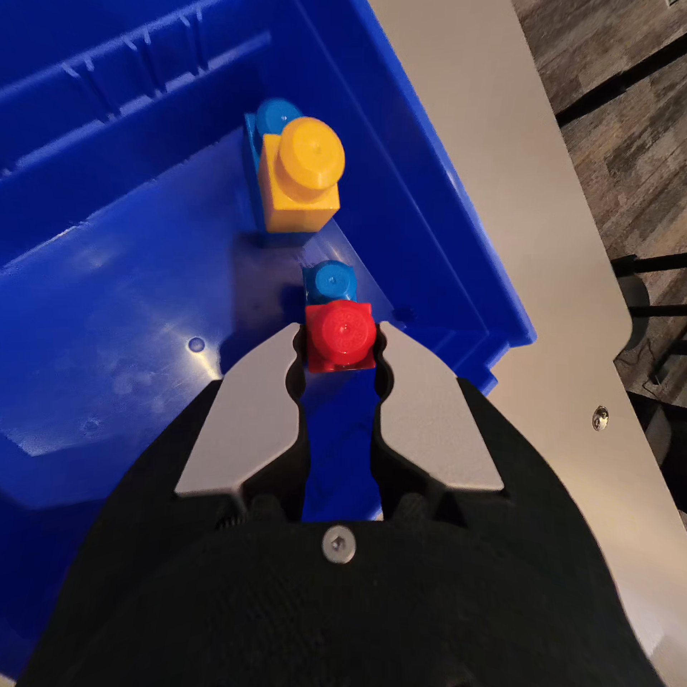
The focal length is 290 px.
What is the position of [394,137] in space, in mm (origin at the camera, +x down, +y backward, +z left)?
(-97, -135, -24)

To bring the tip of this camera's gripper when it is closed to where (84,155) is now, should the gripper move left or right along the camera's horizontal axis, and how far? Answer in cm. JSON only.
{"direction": "left", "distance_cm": 11.6}

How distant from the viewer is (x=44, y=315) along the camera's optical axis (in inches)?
6.35

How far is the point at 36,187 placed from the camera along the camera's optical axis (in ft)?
0.42

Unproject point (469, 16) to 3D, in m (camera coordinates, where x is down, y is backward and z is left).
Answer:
(-0.276, -0.243, -0.106)

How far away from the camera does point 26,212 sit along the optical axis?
13.6 cm

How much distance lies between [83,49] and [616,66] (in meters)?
2.22

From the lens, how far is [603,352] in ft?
1.13

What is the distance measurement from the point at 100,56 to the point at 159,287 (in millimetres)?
106

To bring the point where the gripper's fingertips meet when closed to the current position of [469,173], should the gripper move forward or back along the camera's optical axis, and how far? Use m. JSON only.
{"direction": "forward", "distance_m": 0.111}

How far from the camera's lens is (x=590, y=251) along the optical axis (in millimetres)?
321

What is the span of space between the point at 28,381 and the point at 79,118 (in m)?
0.14

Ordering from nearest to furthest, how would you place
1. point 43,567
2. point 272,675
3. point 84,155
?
point 272,675
point 84,155
point 43,567

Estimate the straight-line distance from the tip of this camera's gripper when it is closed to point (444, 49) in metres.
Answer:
0.27

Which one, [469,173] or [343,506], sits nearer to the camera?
[343,506]

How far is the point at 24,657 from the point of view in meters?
0.13

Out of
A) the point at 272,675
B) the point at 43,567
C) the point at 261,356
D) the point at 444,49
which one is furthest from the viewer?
the point at 444,49

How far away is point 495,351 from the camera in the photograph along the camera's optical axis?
0.530ft

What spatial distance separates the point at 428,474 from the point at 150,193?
21.1cm

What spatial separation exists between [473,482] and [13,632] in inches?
8.50

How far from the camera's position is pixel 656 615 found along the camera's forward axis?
0.49 meters

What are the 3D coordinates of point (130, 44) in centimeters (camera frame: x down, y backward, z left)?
(-11.1, -10.7, 7.9)

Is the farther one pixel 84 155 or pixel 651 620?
pixel 651 620

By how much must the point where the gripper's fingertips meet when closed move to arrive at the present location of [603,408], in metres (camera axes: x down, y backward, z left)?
(0.096, -0.254, -0.361)

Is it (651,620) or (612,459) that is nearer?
(612,459)

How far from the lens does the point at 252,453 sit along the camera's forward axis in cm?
7.0

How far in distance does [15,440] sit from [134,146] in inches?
6.80
